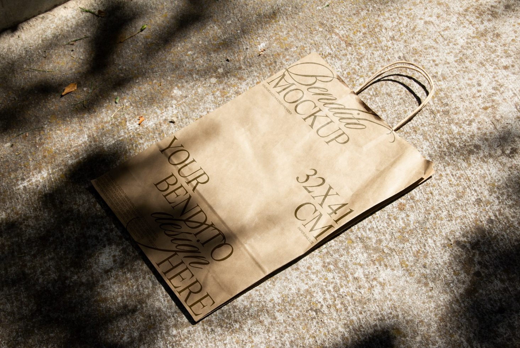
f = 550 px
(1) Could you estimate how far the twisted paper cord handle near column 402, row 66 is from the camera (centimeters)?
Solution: 86.5 centimeters.
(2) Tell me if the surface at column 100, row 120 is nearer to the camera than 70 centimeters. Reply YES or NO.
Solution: NO.
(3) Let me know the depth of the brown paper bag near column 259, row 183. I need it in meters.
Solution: 0.793 meters.
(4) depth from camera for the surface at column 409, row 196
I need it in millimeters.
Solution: 824 millimeters.
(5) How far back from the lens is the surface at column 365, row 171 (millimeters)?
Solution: 784 millimeters.
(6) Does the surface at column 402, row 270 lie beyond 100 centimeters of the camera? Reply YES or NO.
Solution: NO.
